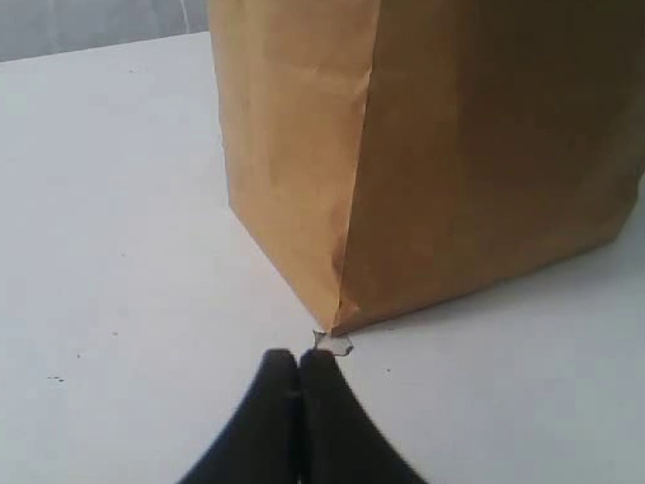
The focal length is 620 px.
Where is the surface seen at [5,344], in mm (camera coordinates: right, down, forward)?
(-164, 53, 319)

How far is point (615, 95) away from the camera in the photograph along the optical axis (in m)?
0.291

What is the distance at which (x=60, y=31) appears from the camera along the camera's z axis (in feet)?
2.279

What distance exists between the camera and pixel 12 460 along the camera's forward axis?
0.265 m

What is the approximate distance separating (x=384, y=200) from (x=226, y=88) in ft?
0.380

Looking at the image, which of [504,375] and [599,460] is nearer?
[599,460]

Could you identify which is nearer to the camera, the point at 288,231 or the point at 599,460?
the point at 599,460

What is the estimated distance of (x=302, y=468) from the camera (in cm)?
9.5

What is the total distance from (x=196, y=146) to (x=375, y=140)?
264mm

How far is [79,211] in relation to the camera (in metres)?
0.417

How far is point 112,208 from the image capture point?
41.9 centimetres

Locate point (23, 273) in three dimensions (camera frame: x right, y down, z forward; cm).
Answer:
(-17.8, 1.9, 36.5)

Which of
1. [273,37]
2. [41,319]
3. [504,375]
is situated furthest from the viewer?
[41,319]

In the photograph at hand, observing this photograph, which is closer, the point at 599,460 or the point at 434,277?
the point at 599,460

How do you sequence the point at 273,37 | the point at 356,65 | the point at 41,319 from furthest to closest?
the point at 41,319 → the point at 273,37 → the point at 356,65

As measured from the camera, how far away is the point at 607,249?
0.373m

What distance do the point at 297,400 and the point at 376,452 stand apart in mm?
17

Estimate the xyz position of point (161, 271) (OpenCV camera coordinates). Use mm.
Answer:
(-95, 17, 365)

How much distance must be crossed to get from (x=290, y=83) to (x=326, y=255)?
0.083 metres

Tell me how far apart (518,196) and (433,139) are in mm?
67

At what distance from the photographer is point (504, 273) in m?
0.340

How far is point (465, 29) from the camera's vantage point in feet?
0.775

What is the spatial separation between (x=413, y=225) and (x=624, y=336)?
122mm
